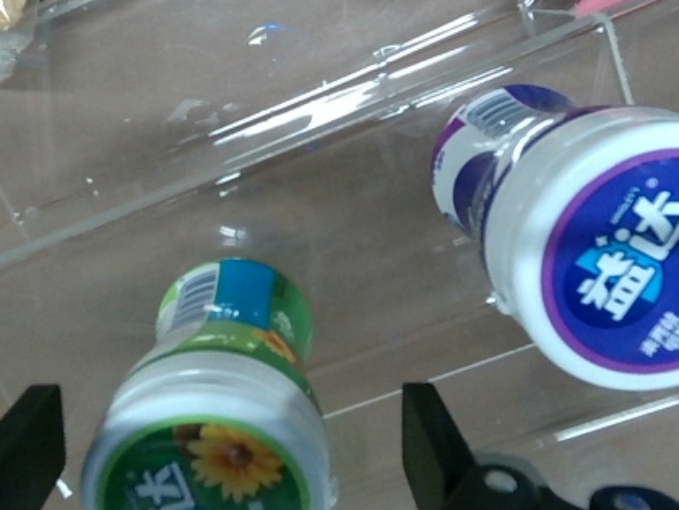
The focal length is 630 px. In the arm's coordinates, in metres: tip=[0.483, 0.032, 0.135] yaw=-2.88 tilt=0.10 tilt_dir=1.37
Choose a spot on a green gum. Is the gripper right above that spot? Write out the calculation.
Green gum: at (211, 442)
Going straight down, the gripper lands at: (237, 394)
Error right in the picture ≈ -0.002 m
Error up in the picture ≈ 0.005 m, ignoring height (the point only appears below the landing spot because of the viewpoint)
Picture right, in the arm's axes = (cos(yaw), sin(yaw)) = (cos(-2.88), sin(-2.88)) = (-0.966, -0.259)
Picture up, in the arm's axes = (-sin(yaw), cos(yaw)) = (0.259, -0.966)
Move = error right × picture right + error up × picture up = -0.002 × (-0.966, -0.259) + 0.005 × (0.259, -0.966) = (0.003, -0.004) m
New position = tip + move = (0.483, 0.032) + (0.003, -0.004) = (0.486, 0.028) m
Length of the move = √(0.003² + (-0.004)²) = 0.005 m
Lined up (within 0.02 m)? 0.005 < 0.02, so yes
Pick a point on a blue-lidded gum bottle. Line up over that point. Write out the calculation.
Blue-lidded gum bottle: at (621, 236)
Going straight down, the gripper lands at: (237, 394)
Error right in the picture ≈ 0.076 m
Error up in the picture ≈ 0.049 m
Picture right, in the arm's axes = (cos(yaw), sin(yaw)) = (cos(-2.88), sin(-2.88)) = (-0.966, -0.259)
Picture up, in the arm's axes = (-sin(yaw), cos(yaw)) = (0.259, -0.966)
Move = error right × picture right + error up × picture up = 0.076 × (-0.966, -0.259) + 0.049 × (0.259, -0.966) = (-0.061, -0.067) m
New position = tip + move = (0.483, 0.032) + (-0.061, -0.067) = (0.422, -0.035) m
Length of the move = √((-0.061)² + (-0.067)²) = 0.091 m
Lined up before moving (within 0.02 m)? 0.091 ≥ 0.02, so no
